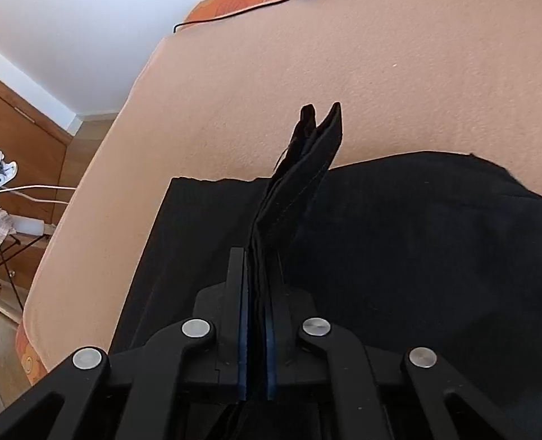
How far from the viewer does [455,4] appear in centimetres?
22.2

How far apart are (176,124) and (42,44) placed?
900 millimetres

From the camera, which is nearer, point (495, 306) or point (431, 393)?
point (431, 393)

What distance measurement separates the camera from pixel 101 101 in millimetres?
1106

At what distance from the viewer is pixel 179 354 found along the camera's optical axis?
71 mm

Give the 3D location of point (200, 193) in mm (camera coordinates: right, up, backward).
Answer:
(-51, 19, -248)

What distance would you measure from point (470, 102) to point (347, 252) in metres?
0.13

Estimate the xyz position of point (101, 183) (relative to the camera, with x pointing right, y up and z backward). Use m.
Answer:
(-0.208, 0.040, -0.388)

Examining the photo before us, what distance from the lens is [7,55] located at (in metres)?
0.99

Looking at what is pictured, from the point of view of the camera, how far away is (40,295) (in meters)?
0.36

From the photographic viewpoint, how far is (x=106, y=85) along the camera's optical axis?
95.6 centimetres

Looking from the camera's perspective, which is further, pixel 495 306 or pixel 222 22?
pixel 222 22

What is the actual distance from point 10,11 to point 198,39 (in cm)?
81.8

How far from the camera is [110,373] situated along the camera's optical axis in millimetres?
68

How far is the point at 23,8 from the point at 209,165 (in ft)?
2.98

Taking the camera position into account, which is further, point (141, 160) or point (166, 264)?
point (141, 160)

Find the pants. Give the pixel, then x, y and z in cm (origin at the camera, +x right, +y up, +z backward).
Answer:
[470, 266], at (9.6, -2.5, -14.6)

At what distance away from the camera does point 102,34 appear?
69.3cm
